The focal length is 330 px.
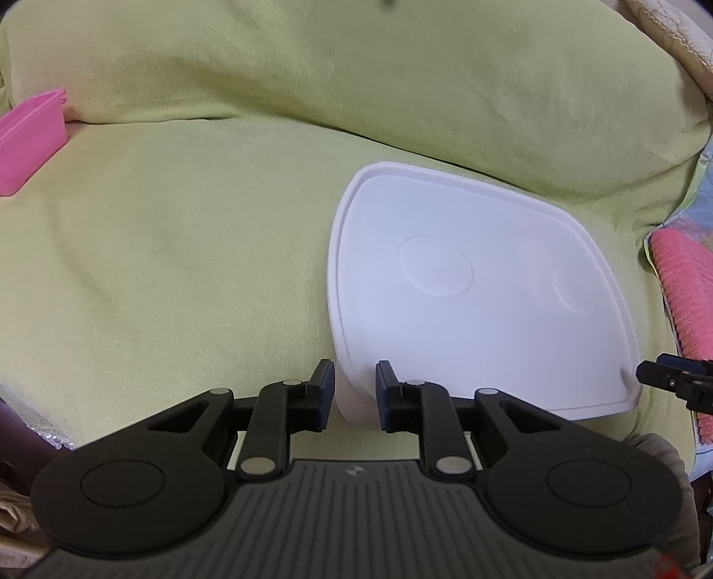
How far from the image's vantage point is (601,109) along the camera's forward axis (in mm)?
400

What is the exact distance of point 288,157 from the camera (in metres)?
0.490

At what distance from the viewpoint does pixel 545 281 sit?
0.803 ft

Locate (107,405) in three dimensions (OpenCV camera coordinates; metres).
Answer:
(-0.227, 0.103, 0.226)

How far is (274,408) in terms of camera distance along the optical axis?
88mm

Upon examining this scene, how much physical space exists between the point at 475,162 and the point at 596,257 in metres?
0.330

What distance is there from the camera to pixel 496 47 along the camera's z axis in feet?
1.228

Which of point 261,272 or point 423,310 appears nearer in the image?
point 423,310

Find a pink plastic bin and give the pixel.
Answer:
(27, 134)

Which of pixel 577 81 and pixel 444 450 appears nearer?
pixel 444 450

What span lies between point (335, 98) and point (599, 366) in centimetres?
53.7

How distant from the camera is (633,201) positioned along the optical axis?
1.754 ft

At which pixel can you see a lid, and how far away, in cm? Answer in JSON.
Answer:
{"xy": [468, 303], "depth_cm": 20.6}

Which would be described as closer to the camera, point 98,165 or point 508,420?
point 508,420

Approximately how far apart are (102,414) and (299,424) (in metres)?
0.252

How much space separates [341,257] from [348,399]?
0.287 feet

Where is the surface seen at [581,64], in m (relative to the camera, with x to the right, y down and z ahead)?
(0.364, -0.372, 0.355)

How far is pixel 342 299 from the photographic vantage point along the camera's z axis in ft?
0.616

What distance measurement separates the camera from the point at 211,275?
336mm
